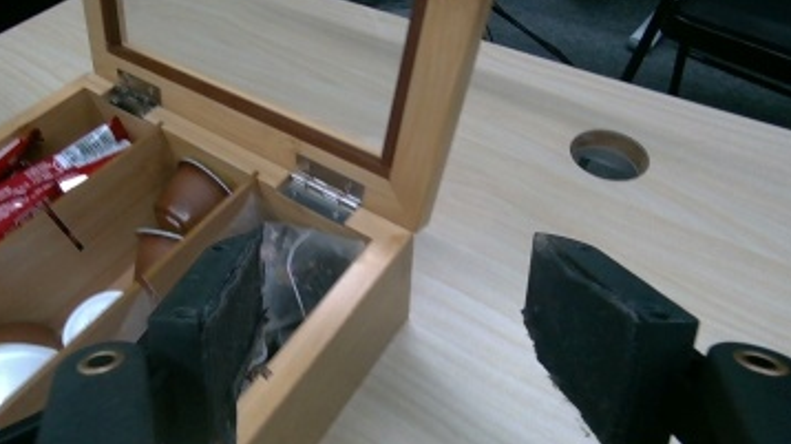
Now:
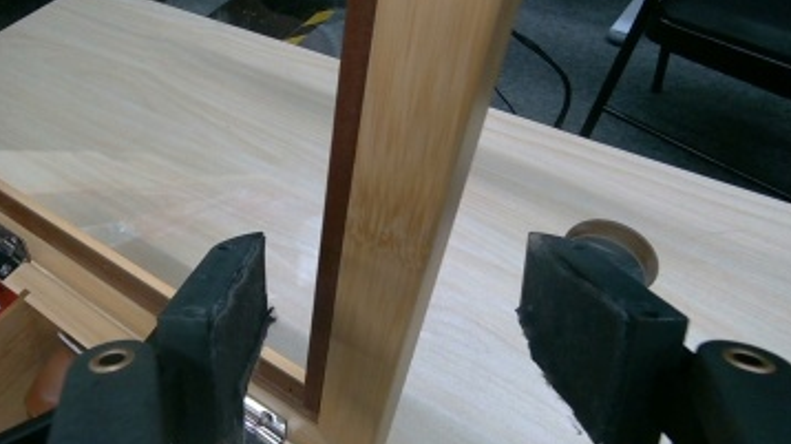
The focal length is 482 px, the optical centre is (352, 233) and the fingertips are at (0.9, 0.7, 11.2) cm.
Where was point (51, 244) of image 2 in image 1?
[184, 85]
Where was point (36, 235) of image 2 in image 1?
[171, 81]
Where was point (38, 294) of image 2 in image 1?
[171, 126]
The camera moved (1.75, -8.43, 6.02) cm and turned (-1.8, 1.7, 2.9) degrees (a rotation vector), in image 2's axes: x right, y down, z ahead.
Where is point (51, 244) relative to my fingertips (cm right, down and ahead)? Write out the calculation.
Same point in image 1: (184, 85)
Lens distortion: small
With the camera's turn undone = (184, 85) rotated by (1.8, -1.7, -2.9) degrees = (158, 76)
Disparity in y = 76 − 244 = -168 px
Pixels from centre = 76 − 233 = -157 px
Depth = (focal length × move down − pixels from centre × move ahead) / disparity = (482 × (-8.43) − (-157) × 6.02) / (-168) = (-4063.26 − (-945.14)) / (-168) = -3118.12 / (-168) = 18.6 cm
Right of the camera = (x − centre x) × depth / focal length = (51 − 352) × 18.6 / 482 = -11.6 cm
Down from the camera = (y − centre y) × depth / focal length = (244 − 233) × 18.6 / 482 = 0.4 cm
From the fingertips = (right, down, depth) − fingertips = (-11.6, 0.4, 18.6) − (0.9, 0.7, 11.2) = (-12.5, -0.3, 7.4) cm
If I closed now, would that point be between the fingertips? no
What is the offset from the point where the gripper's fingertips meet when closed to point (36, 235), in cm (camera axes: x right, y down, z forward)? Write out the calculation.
Same point in image 1: (171, 81)
Lens distortion: small
With the camera's turn undone = (171, 81) rotated by (1.8, -1.7, -2.9) degrees = (144, 72)
Disparity in y = 72 − 235 = -163 px
Pixels from centre = 72 − 233 = -161 px
Depth = (focal length × move down − pixels from centre × move ahead) / disparity = (482 × (-8.43) − (-161) × 6.02) / (-163) = (-4063.26 − (-969.22)) / (-163) = -3094.04 / (-163) = 19.0 cm
Right of the camera = (x − centre x) × depth / focal length = (36 − 352) × 19.0 / 482 = -12.5 cm
Down from the camera = (y − centre y) × depth / focal length = (235 − 233) × 19.0 / 482 = 0.1 cm
From the fingertips = (right, down, depth) − fingertips = (-12.5, 0.1, 19.0) − (0.9, 0.7, 11.2) = (-13.4, -0.6, 7.8) cm
If I closed now, would that point be between the fingertips? no
